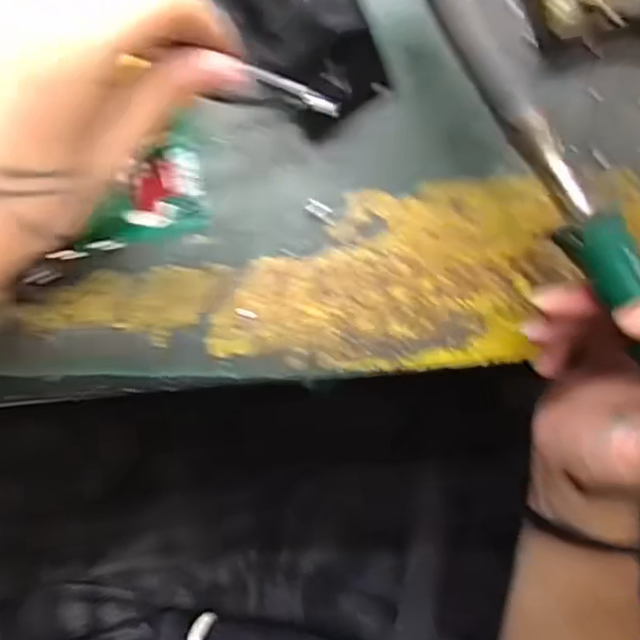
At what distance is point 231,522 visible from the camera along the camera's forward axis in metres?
0.43

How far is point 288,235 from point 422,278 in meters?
0.07

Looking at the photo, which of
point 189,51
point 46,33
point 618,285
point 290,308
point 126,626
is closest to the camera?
point 46,33

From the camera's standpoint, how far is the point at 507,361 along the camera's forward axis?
328 mm

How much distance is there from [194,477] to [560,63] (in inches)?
13.06

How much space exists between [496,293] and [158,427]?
0.823 feet

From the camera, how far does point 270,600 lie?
1.323ft

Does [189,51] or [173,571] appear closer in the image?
[189,51]

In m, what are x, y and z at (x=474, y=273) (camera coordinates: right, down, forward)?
(0.077, -0.023, 0.329)

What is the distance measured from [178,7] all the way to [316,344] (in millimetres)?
165

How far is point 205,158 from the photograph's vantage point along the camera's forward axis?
0.30 metres

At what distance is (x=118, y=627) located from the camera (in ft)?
1.26

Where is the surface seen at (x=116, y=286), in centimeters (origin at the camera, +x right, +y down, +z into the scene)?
(-9.3, -1.5, 29.3)

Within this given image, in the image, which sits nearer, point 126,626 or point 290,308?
point 290,308

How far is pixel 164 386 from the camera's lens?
1.004ft

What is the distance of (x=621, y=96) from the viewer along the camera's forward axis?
332mm

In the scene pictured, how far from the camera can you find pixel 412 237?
323mm

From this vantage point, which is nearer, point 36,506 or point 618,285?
point 618,285

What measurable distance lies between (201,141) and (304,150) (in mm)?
49

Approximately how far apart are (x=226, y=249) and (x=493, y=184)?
0.14 m

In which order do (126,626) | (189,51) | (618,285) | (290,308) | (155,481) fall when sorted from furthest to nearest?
(155,481) → (126,626) → (290,308) → (618,285) → (189,51)

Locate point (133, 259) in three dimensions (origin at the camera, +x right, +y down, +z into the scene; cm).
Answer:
(-8.5, -2.8, 29.3)

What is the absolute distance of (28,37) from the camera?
0.579ft
